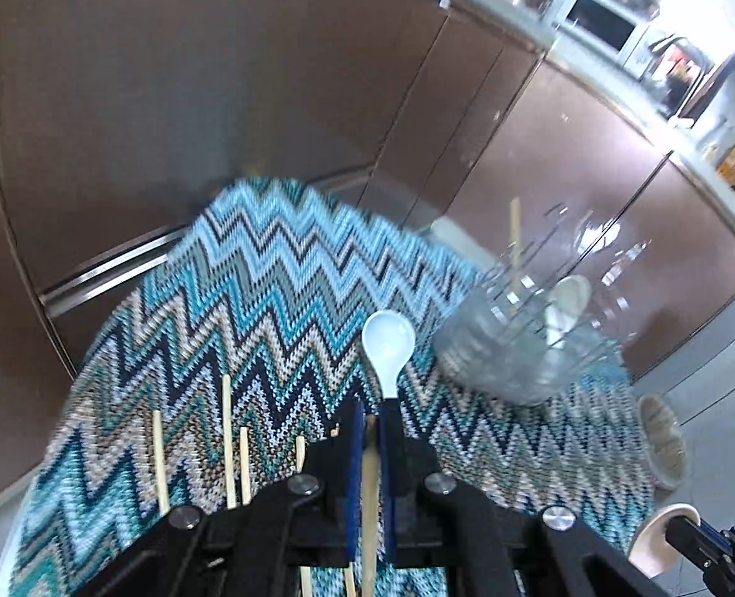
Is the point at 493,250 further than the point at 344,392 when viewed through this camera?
Yes

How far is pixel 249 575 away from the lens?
49mm

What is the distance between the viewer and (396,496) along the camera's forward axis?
7.6cm

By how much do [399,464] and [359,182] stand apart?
0.641 m

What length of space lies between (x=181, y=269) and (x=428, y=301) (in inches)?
10.09

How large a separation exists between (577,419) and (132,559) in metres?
0.444

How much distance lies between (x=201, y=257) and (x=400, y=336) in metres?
0.196

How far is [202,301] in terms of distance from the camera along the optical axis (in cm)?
30.2

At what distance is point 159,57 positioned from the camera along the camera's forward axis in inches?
9.05

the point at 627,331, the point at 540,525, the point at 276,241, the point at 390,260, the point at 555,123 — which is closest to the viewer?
the point at 540,525

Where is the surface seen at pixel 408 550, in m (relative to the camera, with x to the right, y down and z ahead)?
(0.008, 0.049, 0.063)

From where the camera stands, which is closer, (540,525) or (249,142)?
(540,525)

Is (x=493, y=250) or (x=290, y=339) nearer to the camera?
(x=290, y=339)

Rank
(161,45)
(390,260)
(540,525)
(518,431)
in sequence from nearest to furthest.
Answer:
(540,525)
(161,45)
(518,431)
(390,260)

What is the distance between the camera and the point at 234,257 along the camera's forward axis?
1.156 feet

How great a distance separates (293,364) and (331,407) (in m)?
0.047

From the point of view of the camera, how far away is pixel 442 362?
352mm

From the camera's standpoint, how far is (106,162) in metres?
0.263

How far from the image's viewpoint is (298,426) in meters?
0.270

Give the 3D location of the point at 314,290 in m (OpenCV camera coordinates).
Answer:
(-0.050, -0.007, 0.363)

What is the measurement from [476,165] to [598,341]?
96.7cm

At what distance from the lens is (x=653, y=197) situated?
32.72 inches

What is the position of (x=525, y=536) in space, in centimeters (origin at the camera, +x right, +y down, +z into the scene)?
(3.2, 4.8, 6.3)
